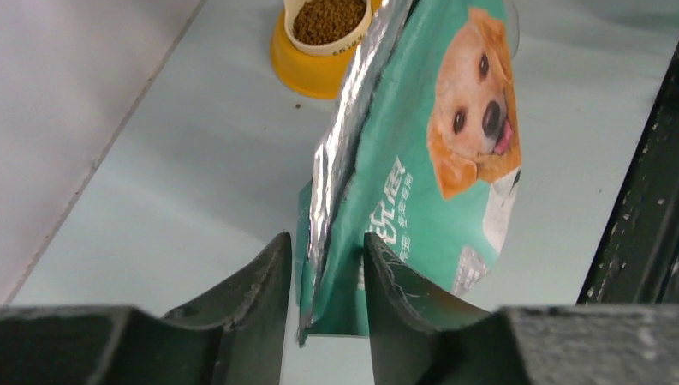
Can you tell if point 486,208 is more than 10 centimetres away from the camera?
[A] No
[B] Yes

B

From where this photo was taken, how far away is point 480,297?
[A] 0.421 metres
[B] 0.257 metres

A

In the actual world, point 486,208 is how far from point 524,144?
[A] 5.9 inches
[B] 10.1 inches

B

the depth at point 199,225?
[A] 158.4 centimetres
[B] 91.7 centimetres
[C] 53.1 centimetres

C

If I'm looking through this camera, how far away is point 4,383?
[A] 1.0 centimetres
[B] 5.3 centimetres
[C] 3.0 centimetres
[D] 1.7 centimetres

C

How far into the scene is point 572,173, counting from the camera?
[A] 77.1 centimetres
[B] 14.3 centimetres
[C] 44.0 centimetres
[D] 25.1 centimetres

C

